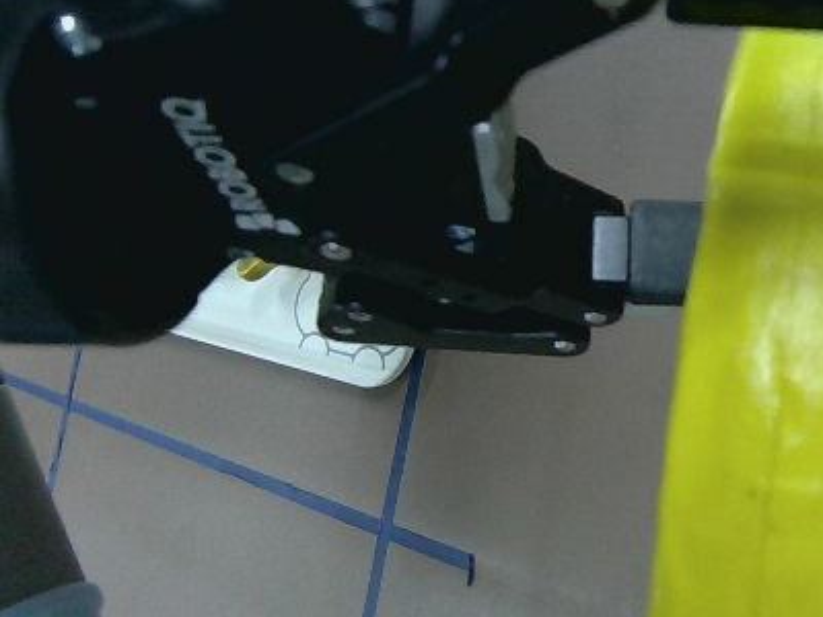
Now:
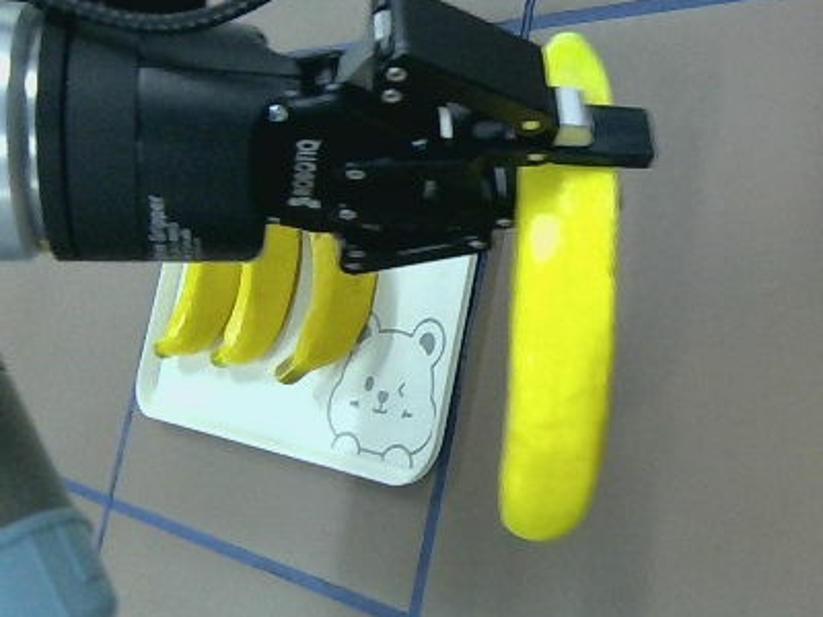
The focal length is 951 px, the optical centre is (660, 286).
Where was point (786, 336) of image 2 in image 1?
hidden
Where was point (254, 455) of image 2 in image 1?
[217, 356]
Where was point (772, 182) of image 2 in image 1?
hidden
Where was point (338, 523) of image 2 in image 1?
[306, 426]
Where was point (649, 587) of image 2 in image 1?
[635, 495]
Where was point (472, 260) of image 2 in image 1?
hidden
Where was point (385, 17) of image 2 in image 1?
moved
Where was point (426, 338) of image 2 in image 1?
hidden
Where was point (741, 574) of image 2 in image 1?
hidden
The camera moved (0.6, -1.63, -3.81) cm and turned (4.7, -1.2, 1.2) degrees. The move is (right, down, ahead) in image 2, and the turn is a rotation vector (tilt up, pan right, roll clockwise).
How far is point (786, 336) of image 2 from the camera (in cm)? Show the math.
Match in image 1: hidden, so can't triangulate
Estimated depth ≈ 48.9 cm
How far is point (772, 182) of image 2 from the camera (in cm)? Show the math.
Match in image 1: hidden, so can't triangulate
Estimated depth ≈ 51.1 cm
